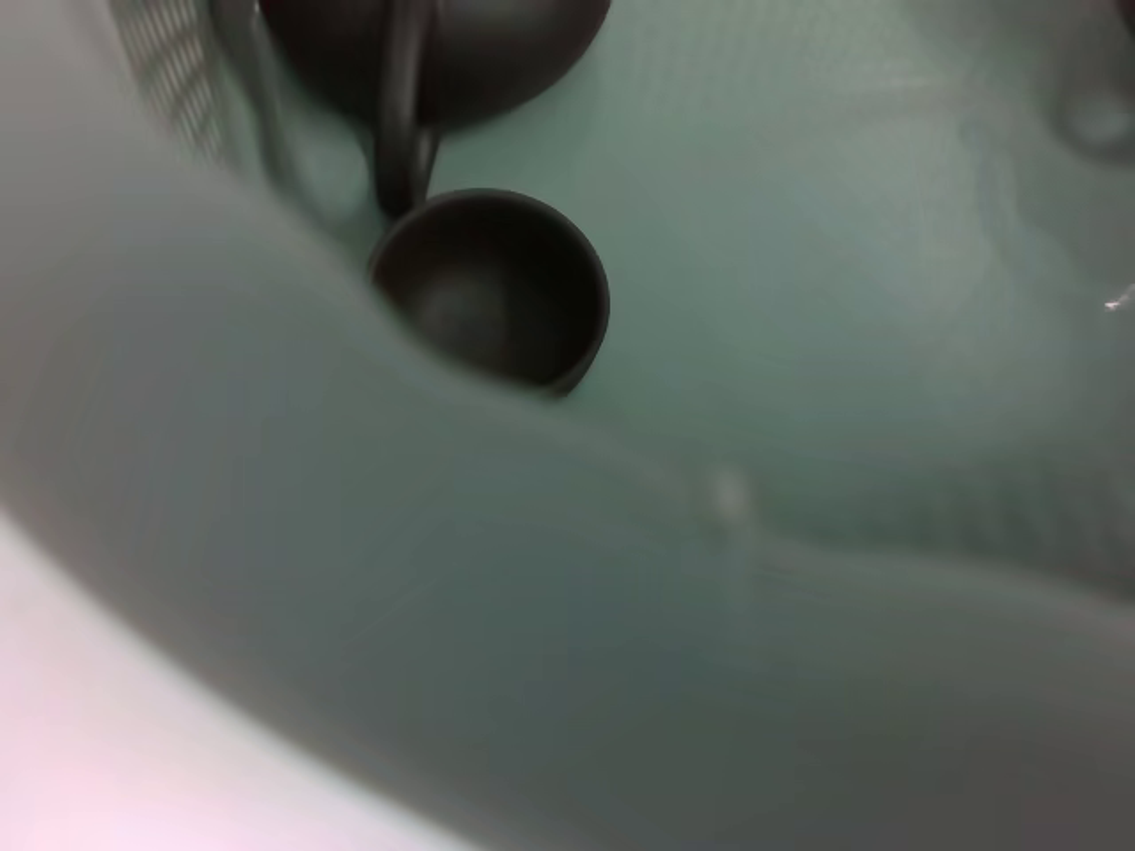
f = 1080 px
Prompt: The small dark cup at column 486, row 270: how wide?
Response: 5.0 centimeters.

Prompt: Work out how far the small dark cup at column 486, row 270 is from the camera's viewpoint.
Response: 24.3 centimeters.

